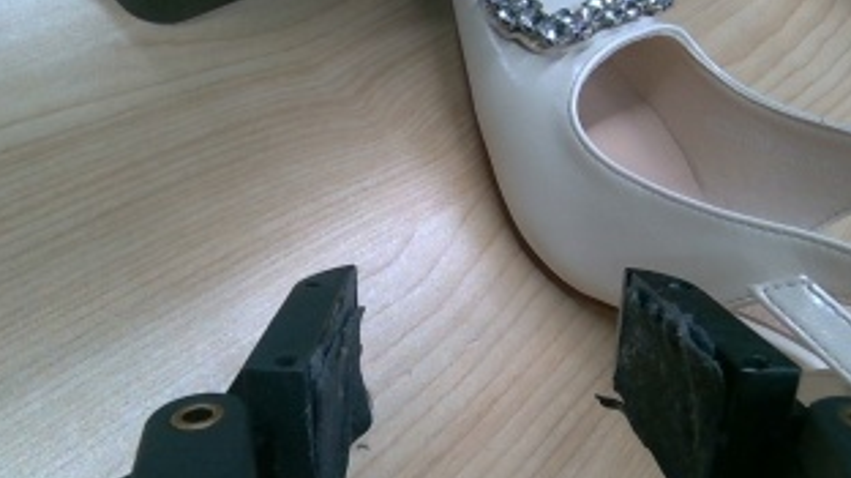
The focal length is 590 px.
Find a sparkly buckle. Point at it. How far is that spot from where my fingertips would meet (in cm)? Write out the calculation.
Where the fingertips would meet: pixel (483, 316), depth ≈ 11.2 cm
Sparkly buckle: pixel (508, 9), depth ≈ 16.7 cm
Forward = object depth - fingertip depth = 16.7 - 11.2 = 5.5 cm
Right of the fingertips ≈ 1.2 cm
Down from the fingertips ≈ -8.6 cm
Straight-line distance = √(forward² + right² + down²) = √(5.5² + 1.2² + (-8.6)²) = 10.3 cm
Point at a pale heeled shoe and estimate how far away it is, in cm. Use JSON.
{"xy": [653, 140], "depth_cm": 20.9}
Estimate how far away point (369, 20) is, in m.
0.203
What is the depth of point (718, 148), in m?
0.188
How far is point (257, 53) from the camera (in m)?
0.183
